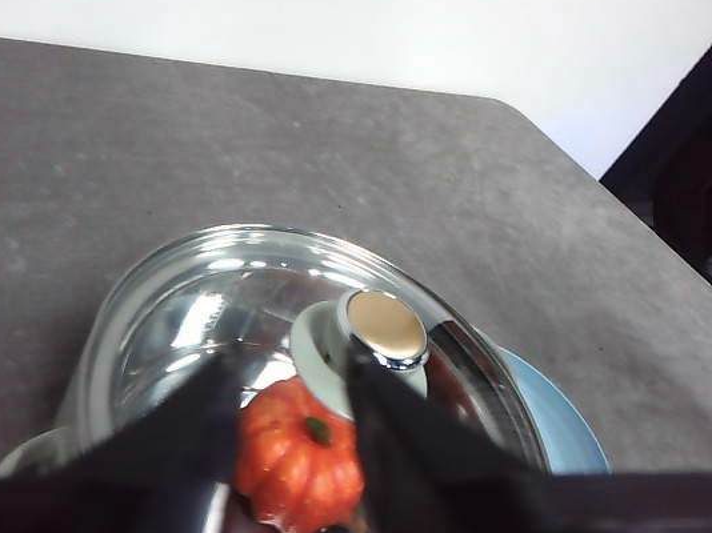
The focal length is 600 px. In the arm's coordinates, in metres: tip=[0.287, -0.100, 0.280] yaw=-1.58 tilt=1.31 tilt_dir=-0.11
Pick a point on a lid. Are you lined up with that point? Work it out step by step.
Lid: at (260, 316)
Going straight down, the gripper lands: below the image
Gap right in the image ≈ 0.036 m
Gap up in the image ≈ 0.186 m
Image right, in the arm's axes = (cos(yaw), sin(yaw)) = (cos(-1.58), sin(-1.58)) = (-0.009, -1.000)
Image up, in the arm's axes = (-sin(yaw), cos(yaw)) = (1.000, -0.009)
Move = gap right × image right + gap up × image up = 0.036 × (-0.009, -1.000) + 0.186 × (1.000, -0.009) = (0.186, -0.038) m
Goal = tip + move = (0.287, -0.100) + (0.186, -0.038) = (0.473, -0.138) m
Distance to move = √(0.186² + (-0.038)²) = 0.190 m
Lined up (within 0.02 m)? 0.190 ≥ 0.02, so no
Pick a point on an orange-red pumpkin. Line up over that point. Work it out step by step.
Orange-red pumpkin: at (299, 464)
Going straight down, the gripper lands: below the image
Gap right in the image ≈ 0.061 m
Gap up in the image ≈ 0.086 m
Image right, in the arm's axes = (cos(yaw), sin(yaw)) = (cos(-1.58), sin(-1.58)) = (-0.009, -1.000)
Image up, in the arm's axes = (-sin(yaw), cos(yaw)) = (1.000, -0.009)
Move = gap right × image right + gap up × image up = 0.061 × (-0.009, -1.000) + 0.086 × (1.000, -0.009) = (0.085, -0.062) m
Goal = tip + move = (0.287, -0.100) + (0.085, -0.062) = (0.372, -0.162) m
Distance to move = √(0.085² + (-0.062)²) = 0.105 m
Lined up to begin with (within 0.02 m)? 0.105 ≥ 0.02, so no
